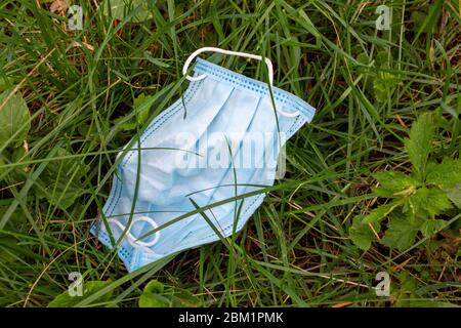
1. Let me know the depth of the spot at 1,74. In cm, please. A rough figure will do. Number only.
67
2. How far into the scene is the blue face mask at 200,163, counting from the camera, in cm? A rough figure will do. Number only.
69
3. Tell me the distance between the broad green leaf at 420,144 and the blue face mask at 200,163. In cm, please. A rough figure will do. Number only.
17
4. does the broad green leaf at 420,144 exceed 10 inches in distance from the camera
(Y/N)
Y
